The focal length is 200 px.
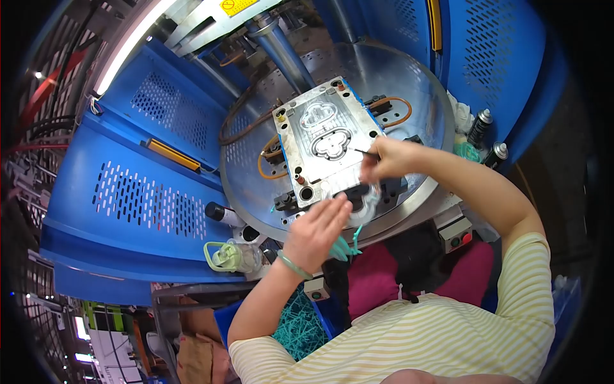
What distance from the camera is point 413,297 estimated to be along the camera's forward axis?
1.275ft

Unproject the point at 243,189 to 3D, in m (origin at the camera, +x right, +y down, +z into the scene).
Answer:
(-0.224, -0.034, 0.778)

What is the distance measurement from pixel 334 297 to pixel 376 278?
0.60m

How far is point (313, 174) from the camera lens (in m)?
0.45

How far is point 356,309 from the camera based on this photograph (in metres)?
0.54

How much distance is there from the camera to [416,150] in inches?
9.69

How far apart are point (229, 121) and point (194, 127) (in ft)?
0.67

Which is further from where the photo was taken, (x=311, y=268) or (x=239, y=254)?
(x=239, y=254)

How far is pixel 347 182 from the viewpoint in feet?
1.35

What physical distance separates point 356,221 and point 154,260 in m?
0.64

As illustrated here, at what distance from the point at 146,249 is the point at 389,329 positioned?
2.294 feet

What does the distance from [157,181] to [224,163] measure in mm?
360

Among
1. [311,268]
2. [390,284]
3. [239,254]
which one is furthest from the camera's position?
[239,254]

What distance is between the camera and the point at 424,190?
0.48 meters

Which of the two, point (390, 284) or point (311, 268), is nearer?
point (311, 268)

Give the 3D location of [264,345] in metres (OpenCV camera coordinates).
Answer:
(-0.062, 0.265, 0.277)

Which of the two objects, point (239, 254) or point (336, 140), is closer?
point (336, 140)

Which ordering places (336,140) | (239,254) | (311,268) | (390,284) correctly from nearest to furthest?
(311,268) → (336,140) → (390,284) → (239,254)

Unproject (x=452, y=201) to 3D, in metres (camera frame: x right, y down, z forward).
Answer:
(0.521, 0.012, 0.516)

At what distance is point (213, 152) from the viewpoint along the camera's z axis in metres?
0.97

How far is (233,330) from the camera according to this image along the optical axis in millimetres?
312

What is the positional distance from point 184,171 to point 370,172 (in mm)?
754

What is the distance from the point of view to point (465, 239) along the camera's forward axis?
481 millimetres
